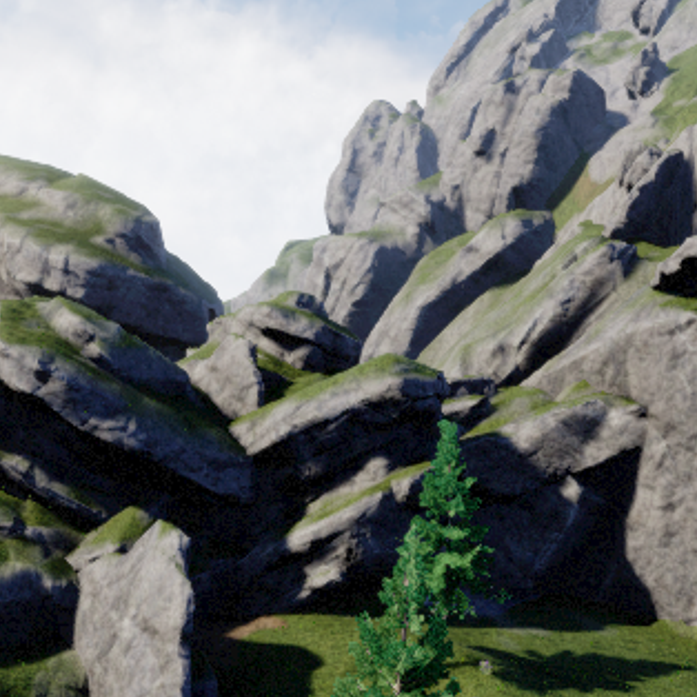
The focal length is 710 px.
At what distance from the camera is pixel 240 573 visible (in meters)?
38.9

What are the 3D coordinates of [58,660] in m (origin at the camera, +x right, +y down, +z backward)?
(-12.39, 13.32, -32.04)

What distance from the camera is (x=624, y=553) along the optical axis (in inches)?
1708

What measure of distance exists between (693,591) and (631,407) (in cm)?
1055

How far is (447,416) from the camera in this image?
41869 mm

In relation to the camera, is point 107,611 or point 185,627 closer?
point 185,627

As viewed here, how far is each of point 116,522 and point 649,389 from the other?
30.8m

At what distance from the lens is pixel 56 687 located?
31.1 metres

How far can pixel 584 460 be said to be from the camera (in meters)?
43.1

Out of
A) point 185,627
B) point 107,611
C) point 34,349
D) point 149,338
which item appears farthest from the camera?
point 149,338

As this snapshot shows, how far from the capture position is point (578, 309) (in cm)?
5614

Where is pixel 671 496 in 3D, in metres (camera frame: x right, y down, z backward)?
(18.79, 8.43, -41.07)

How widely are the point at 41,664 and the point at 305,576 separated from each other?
12517 mm

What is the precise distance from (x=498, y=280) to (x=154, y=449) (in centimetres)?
4908

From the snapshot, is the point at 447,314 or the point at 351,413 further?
the point at 447,314

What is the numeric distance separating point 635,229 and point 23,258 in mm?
53492

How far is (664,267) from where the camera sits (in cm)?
4395

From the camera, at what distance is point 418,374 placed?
127 feet

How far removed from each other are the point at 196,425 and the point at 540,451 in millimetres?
20343

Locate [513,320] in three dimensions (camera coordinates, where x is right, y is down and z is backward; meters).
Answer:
(13.33, -2.35, -56.20)

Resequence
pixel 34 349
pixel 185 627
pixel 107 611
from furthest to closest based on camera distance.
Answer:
pixel 34 349 → pixel 107 611 → pixel 185 627

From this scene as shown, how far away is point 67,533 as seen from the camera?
3593 cm

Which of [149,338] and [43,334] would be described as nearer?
[43,334]
